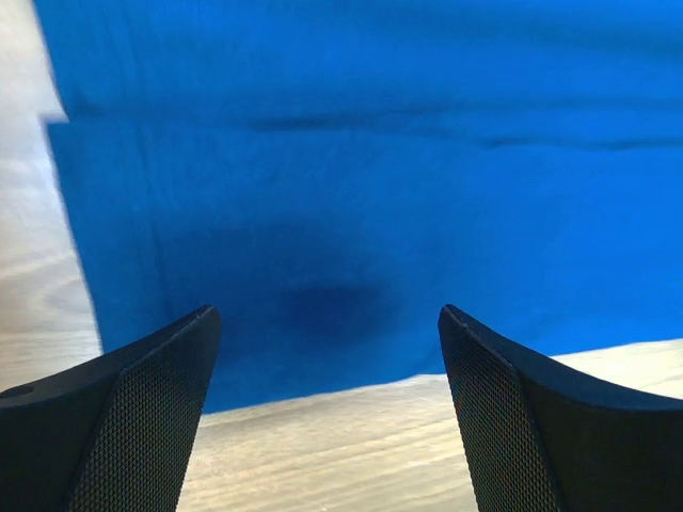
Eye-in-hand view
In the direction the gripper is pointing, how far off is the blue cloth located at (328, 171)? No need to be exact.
4 centimeters.
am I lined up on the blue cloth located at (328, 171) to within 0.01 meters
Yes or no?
No
